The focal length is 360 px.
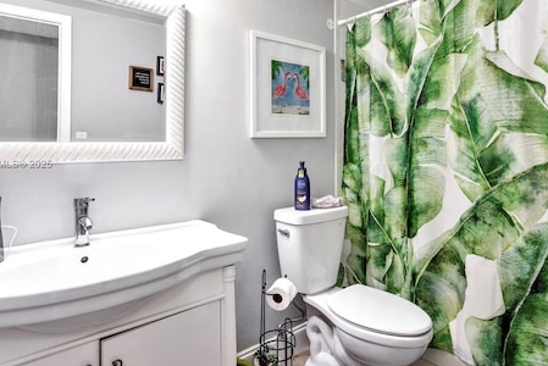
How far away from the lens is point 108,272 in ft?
3.40

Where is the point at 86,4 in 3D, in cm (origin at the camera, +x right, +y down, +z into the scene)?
(-71, -68, 134)

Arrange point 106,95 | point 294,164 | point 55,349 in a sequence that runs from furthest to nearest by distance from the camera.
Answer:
point 294,164, point 106,95, point 55,349

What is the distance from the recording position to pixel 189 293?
4.11 feet

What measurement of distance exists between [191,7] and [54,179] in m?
0.93

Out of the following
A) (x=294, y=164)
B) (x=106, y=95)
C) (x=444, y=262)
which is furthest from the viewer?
(x=294, y=164)

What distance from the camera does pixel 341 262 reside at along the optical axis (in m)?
2.19

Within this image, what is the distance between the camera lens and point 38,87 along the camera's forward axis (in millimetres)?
1267

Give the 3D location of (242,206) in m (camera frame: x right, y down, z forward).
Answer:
(-0.16, 0.12, 1.84)

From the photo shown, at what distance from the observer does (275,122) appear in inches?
75.5

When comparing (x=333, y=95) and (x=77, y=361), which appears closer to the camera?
(x=77, y=361)

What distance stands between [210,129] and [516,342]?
5.30 ft

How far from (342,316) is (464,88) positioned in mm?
1152

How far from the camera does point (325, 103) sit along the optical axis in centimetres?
212

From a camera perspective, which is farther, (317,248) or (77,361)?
(317,248)

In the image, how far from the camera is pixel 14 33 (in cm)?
122

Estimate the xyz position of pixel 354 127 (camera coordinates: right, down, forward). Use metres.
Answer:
(0.49, -0.34, 2.13)

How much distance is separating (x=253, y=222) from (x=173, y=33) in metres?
0.98

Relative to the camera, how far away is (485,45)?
148 centimetres

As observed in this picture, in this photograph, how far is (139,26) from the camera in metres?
1.46

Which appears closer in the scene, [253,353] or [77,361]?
[77,361]

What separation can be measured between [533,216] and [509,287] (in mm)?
318

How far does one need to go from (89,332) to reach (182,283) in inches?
11.3
